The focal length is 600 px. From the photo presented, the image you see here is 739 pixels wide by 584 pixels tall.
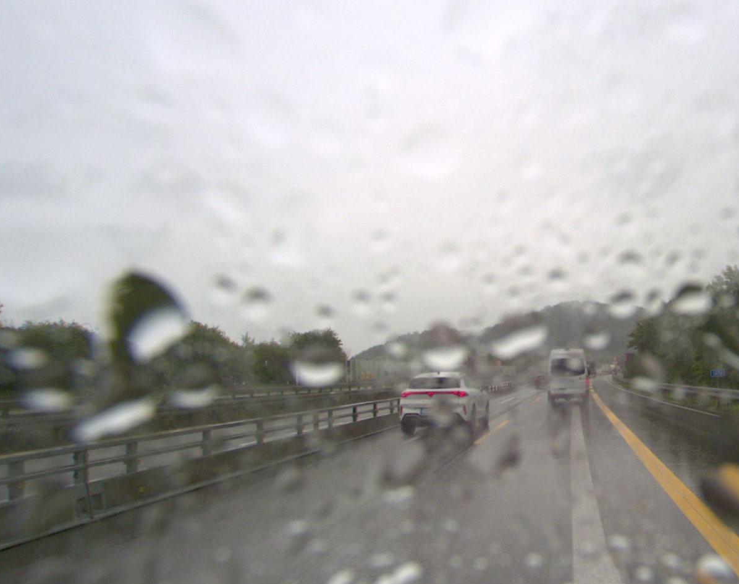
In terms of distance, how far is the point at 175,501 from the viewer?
27.7 ft

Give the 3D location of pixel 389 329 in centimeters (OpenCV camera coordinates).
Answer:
(59, 88, 1469)

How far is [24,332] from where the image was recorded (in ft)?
168

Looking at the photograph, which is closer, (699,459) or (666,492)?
(666,492)

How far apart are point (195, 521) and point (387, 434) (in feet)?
18.6

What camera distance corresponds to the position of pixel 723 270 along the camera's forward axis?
27.8 m

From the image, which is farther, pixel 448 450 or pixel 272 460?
pixel 448 450

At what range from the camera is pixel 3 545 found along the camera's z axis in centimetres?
652

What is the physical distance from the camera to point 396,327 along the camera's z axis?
574 inches

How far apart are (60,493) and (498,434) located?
975 centimetres

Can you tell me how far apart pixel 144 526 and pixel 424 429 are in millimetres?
7105

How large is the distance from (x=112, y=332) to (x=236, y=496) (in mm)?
55727

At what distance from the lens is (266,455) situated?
10.9m

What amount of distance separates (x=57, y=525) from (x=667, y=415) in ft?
67.2

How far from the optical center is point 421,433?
14.1 meters

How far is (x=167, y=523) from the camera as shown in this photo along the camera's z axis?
8135 mm

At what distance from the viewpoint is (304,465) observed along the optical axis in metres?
11.0

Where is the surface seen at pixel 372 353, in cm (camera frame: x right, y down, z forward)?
(20, 146, 1470)

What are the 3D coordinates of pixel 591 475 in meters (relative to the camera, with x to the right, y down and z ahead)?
(3.16, 2.60, 7.98)

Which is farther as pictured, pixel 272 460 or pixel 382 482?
pixel 382 482

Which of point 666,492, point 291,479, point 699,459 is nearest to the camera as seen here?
point 666,492

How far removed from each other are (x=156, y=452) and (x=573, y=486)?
543 cm

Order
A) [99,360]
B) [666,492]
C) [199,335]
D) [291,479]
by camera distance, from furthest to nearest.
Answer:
[199,335], [99,360], [291,479], [666,492]
